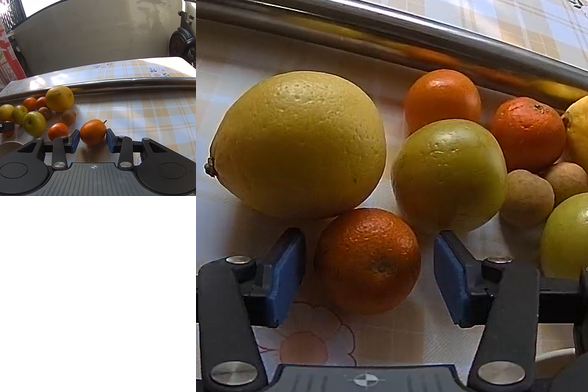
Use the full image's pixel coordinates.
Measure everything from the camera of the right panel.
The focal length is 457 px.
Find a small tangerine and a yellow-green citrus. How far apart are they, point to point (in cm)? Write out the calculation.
Small tangerine: pixel (368, 256), depth: about 15.1 cm
Yellow-green citrus: pixel (449, 176), depth: about 17.2 cm
Difference in the image plane: about 4.0 cm
Depth difference = 17.2 - 15.1 = 2.1 cm
Straight-line distance = sqrt(difference in the image plane^2 + depth difference^2) = sqrt(4.0^2 + 2.1^2) = 4.5 cm
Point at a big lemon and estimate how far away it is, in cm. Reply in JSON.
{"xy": [300, 144], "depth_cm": 15.3}
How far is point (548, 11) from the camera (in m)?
0.35
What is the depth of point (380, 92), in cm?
23.9
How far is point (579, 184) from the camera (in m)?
0.21
